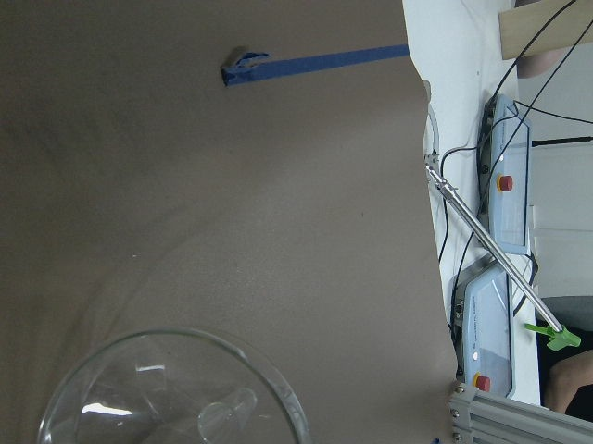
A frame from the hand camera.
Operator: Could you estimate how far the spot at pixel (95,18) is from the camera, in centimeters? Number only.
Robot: 19.5
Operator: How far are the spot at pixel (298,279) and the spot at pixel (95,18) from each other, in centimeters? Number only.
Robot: 19.3
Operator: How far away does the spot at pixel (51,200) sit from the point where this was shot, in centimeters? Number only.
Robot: 18.3
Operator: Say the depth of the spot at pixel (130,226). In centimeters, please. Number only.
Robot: 20.9
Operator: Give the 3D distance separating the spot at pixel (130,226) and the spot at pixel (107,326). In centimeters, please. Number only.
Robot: 4.8
